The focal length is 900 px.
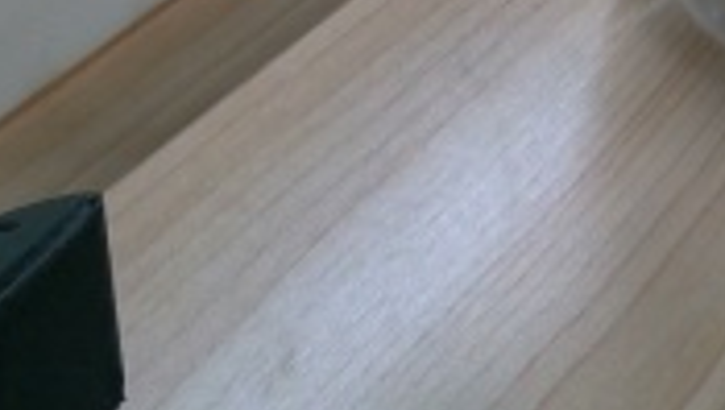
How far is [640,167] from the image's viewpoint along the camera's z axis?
0.556 feet

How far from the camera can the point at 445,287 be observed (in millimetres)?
159

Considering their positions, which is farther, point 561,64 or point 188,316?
point 561,64

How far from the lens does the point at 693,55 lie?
0.182 m

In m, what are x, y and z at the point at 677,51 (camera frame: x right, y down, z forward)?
(0.066, -0.032, 0.183)

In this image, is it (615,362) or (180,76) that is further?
(180,76)

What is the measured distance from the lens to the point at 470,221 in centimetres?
16.5

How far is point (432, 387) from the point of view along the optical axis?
15.1cm

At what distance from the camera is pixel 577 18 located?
18.8cm

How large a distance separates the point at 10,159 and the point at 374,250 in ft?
0.238

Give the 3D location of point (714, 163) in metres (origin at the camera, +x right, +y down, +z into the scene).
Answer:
(0.069, -0.008, 0.169)

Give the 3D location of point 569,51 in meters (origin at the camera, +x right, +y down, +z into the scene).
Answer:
(0.044, -0.032, 0.184)

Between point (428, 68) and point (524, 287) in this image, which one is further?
point (428, 68)

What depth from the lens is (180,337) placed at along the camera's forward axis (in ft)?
0.516

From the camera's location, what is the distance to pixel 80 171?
0.571 feet

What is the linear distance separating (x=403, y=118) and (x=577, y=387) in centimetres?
6.2

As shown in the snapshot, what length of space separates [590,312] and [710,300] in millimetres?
22

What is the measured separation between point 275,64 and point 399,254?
0.050 meters

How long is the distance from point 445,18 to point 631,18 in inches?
1.58

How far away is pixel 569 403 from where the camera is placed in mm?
148

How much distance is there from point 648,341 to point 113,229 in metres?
0.098
